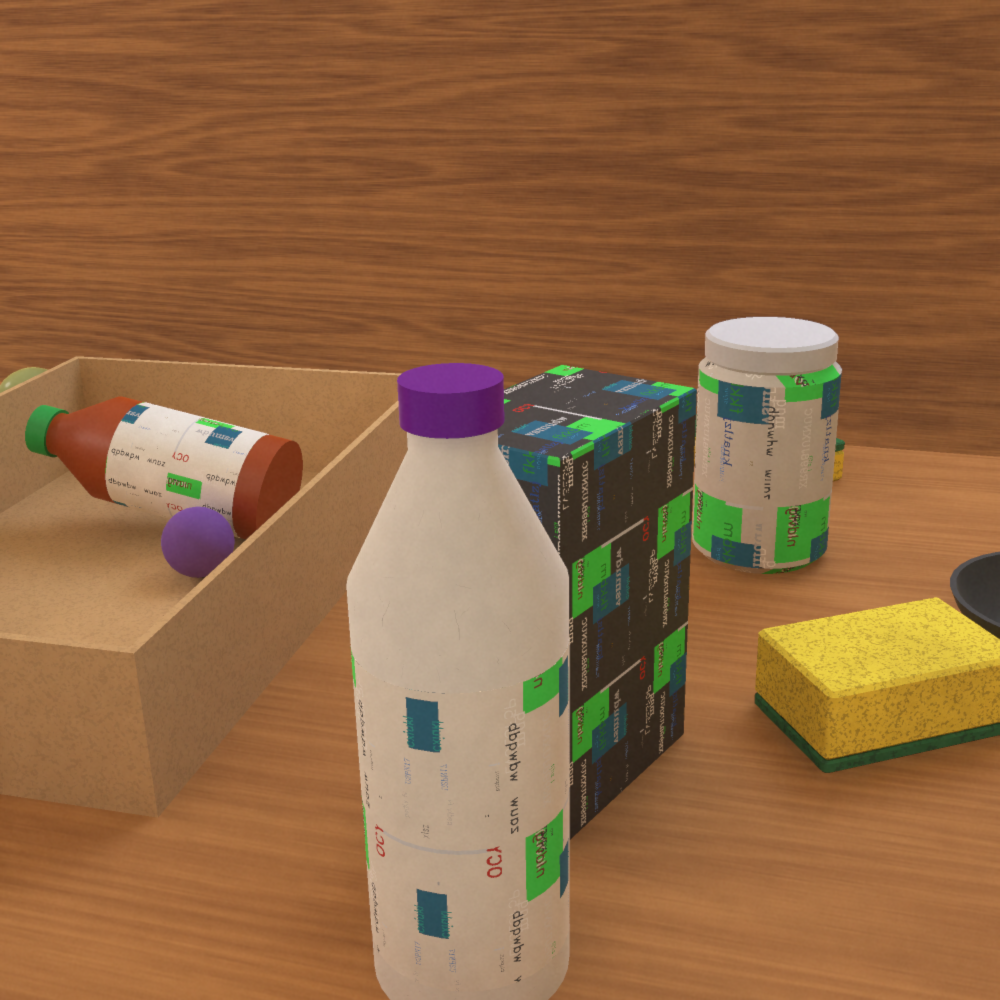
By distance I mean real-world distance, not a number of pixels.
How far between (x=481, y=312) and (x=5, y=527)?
472 millimetres

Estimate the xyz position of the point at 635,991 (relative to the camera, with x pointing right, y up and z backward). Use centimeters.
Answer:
(4.5, -16.2, -41.6)

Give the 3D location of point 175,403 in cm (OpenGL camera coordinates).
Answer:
(-22.4, 6.7, -87.4)

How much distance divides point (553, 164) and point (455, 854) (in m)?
0.77

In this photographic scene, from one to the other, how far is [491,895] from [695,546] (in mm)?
376

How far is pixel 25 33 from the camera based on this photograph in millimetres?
1140

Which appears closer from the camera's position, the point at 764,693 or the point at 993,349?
the point at 764,693

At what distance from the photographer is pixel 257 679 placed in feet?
1.95

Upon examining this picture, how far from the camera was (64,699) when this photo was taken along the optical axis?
1.638ft

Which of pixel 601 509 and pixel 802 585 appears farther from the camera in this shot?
pixel 802 585

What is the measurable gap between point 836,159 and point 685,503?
569 millimetres

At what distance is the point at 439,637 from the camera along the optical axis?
0.35m

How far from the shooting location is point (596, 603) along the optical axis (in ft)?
1.53

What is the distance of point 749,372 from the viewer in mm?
667

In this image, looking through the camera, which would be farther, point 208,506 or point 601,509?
point 208,506

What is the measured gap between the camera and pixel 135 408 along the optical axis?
74.6cm

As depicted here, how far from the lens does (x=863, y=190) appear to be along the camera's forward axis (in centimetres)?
98.2
